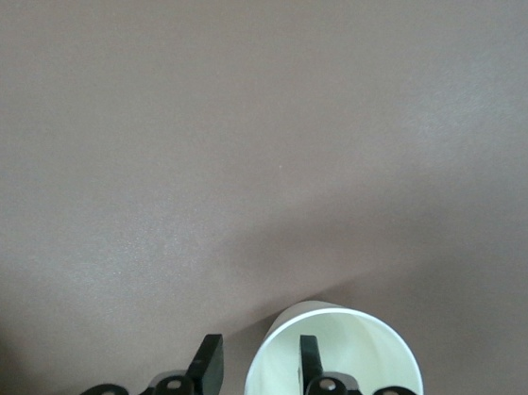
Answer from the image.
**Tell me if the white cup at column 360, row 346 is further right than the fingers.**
yes

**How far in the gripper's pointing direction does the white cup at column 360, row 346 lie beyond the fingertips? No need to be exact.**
Around 6 cm forward.

